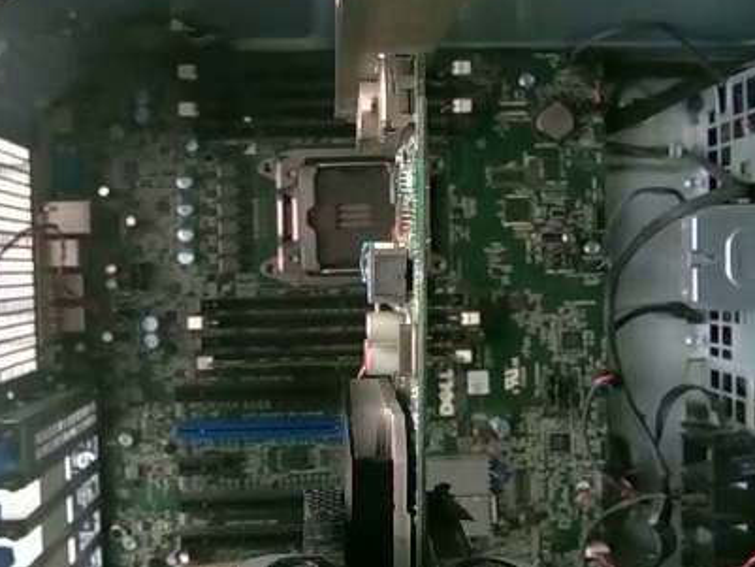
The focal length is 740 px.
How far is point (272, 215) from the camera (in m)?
0.41
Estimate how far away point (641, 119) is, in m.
0.43
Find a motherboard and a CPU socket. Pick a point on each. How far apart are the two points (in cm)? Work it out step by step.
Motherboard: pixel (213, 307), depth ~ 40.6 cm
CPU socket: pixel (336, 208), depth ~ 41.1 cm
Difference across the image ~ 8.7 cm
Depth difference = 41.1 - 40.6 = 0.5 cm
Straight-line distance = sqrt(difference across the image**2 + depth difference**2) = sqrt(8.7**2 + 0.5**2) = 8.7 cm
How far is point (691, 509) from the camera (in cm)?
37.1
